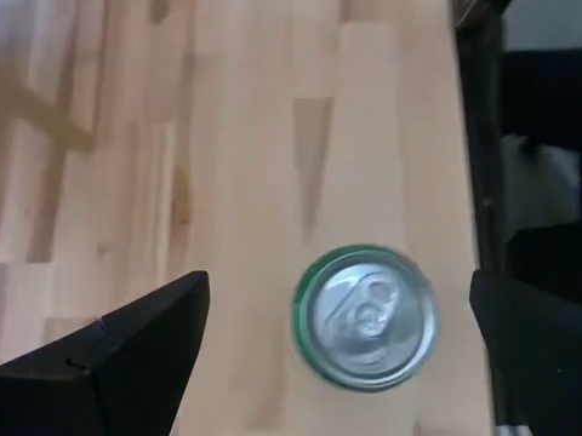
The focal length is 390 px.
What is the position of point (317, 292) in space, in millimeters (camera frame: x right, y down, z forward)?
(11, 31, 165)

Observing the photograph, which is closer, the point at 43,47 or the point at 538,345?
the point at 538,345

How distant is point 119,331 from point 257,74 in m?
0.291

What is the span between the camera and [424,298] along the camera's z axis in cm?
16.4

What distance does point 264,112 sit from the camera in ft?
1.046

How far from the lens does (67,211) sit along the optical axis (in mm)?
308

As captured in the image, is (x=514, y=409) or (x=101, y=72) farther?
(x=101, y=72)

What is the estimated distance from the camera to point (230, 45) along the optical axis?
33.4 centimetres

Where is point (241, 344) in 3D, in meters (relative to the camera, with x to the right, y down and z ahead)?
(-0.034, 0.090, 0.279)

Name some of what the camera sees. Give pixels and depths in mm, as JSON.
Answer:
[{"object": "green beverage can", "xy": [366, 317], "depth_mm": 160}]

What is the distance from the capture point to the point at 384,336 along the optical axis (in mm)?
158

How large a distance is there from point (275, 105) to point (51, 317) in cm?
23.2

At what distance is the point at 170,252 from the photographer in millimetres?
297

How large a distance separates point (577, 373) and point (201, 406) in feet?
0.831

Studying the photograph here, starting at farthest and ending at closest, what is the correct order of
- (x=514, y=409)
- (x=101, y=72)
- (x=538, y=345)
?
(x=101, y=72)
(x=514, y=409)
(x=538, y=345)

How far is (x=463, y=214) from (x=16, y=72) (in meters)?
0.385

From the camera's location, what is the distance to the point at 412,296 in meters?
0.163

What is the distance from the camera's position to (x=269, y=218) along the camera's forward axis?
29.9 cm
